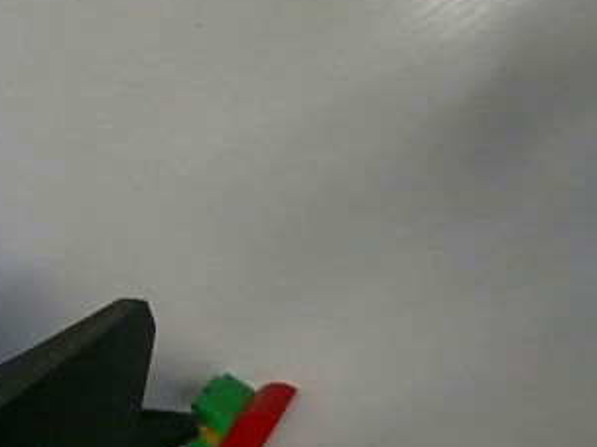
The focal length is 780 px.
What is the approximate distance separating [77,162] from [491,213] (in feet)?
0.710

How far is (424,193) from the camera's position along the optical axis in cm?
36.2

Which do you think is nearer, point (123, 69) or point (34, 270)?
point (123, 69)

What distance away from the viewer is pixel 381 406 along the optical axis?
0.408 meters

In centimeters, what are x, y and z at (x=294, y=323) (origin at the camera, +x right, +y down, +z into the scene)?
(-0.1, 5.2, 40.9)

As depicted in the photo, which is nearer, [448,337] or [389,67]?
[389,67]

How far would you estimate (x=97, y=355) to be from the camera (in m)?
0.125

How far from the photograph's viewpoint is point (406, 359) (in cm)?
39.4

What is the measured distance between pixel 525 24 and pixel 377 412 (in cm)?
21.3

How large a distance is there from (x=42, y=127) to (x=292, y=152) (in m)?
0.138

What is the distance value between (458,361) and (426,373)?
0.018 metres

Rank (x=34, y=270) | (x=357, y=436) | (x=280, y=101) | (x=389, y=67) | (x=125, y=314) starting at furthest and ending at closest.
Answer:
(x=34, y=270), (x=357, y=436), (x=280, y=101), (x=389, y=67), (x=125, y=314)

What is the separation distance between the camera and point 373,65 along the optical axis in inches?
13.80

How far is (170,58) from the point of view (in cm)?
38.3

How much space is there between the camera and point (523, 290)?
1.184 ft

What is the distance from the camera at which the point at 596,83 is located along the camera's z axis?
319mm

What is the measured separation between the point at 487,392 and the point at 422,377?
3.4cm

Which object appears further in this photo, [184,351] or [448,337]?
[184,351]

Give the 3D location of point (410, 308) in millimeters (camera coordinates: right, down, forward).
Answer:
(56, 42, 384)

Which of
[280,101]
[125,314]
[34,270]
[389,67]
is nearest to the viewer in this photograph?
[125,314]

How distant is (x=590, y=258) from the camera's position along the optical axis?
0.345 m

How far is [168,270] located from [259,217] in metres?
0.063

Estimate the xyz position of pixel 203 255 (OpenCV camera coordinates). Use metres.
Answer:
(-0.048, 0.016, 0.414)
